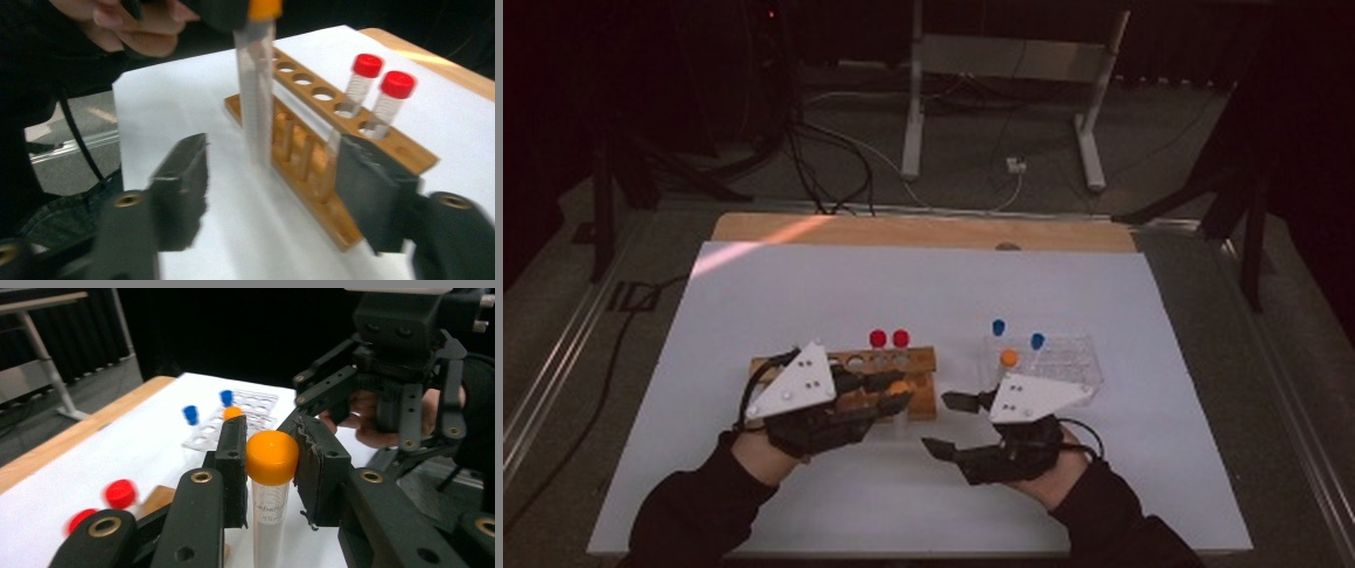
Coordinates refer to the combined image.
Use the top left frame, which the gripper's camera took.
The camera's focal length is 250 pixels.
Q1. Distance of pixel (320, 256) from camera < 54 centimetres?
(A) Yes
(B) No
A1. A

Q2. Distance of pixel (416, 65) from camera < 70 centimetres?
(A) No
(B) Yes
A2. B

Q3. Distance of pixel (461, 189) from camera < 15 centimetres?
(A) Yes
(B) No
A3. B

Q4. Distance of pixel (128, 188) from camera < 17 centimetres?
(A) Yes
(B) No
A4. B

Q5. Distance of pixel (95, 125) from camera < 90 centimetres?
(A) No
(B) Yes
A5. A

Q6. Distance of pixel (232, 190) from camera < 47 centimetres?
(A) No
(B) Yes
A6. B

